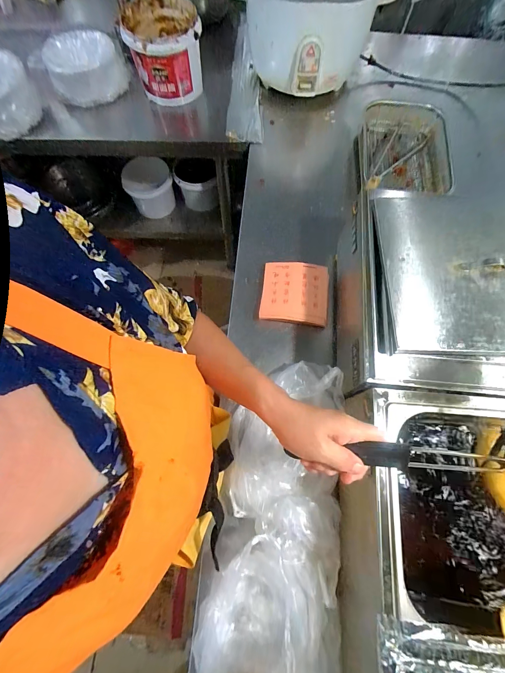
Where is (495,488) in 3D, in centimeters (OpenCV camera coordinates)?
(26.7, 16.7, 34.1)

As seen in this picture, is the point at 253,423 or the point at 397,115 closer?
the point at 253,423

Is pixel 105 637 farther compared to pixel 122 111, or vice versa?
pixel 122 111

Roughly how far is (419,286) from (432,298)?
26 mm

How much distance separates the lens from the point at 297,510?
502 millimetres

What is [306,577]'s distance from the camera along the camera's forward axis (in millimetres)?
465

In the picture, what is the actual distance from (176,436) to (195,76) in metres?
1.09

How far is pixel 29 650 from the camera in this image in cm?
19.2

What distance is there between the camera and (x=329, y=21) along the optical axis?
30.58 inches

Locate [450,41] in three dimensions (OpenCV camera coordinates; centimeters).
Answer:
(61.8, -92.5, 97.0)

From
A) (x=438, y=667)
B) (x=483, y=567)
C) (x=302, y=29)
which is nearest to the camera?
(x=438, y=667)

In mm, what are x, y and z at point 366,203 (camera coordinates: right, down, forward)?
(206, -239, 557)

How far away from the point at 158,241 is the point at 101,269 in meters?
1.27

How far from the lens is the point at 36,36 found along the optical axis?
1.11 m

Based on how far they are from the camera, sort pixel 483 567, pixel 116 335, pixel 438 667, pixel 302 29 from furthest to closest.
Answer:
pixel 302 29 > pixel 483 567 > pixel 438 667 > pixel 116 335

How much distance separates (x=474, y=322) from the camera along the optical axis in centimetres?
42.6

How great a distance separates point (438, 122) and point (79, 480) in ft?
3.40

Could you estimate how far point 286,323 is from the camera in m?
0.67

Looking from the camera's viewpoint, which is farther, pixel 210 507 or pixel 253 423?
pixel 253 423

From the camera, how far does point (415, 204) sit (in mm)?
513

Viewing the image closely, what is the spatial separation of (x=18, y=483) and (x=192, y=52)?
1.12m

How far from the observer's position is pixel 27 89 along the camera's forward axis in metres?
0.84

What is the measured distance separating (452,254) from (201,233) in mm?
1116
